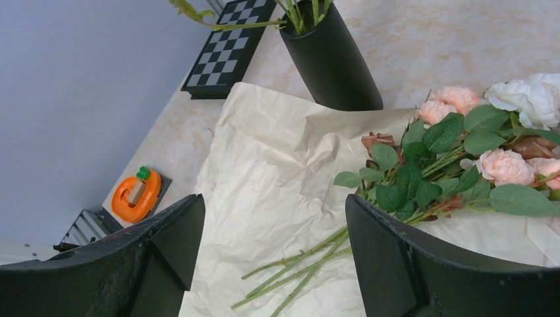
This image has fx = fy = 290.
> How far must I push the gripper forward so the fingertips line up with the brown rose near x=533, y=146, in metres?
0.133 metres
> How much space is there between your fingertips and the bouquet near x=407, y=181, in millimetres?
271 millimetres
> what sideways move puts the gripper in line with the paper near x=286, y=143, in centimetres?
right: 1.6 centimetres
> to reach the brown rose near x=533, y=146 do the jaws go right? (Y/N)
Y
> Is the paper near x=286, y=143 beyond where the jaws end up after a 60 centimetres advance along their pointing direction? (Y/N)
N
